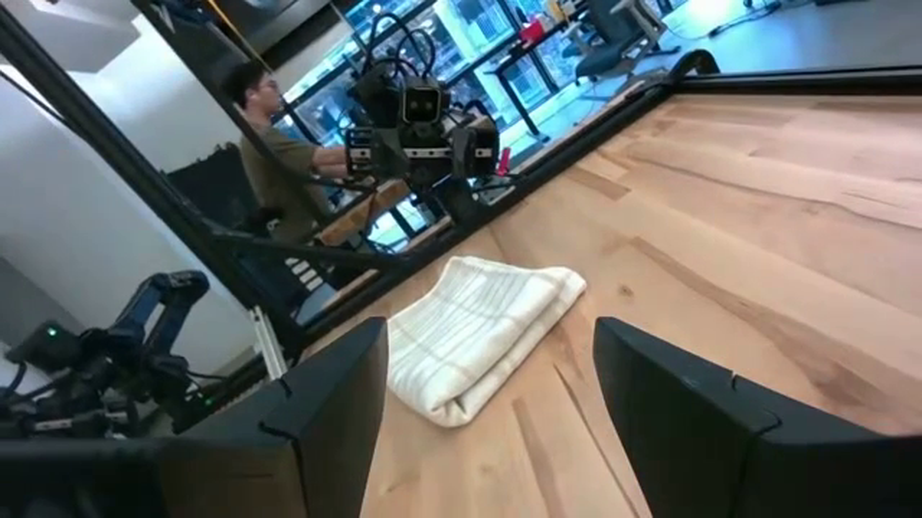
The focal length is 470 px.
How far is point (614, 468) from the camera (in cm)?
27.0
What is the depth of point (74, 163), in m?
3.301
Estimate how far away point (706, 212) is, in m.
0.419
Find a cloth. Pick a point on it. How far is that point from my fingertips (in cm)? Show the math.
Where the fingertips would meet: at (505, 337), depth: about 10.9 cm
Cloth: at (466, 335), depth: about 43.4 cm
Forward = object depth - fingertip depth = 43.4 - 10.9 = 32.5 cm
Right of the fingertips: about -0.5 cm
Down from the fingertips: about 5.4 cm
Distance = sqrt(forward^2 + right^2 + down^2) = sqrt(32.5^2 + (-0.5)^2 + 5.4^2) = 32.9 cm
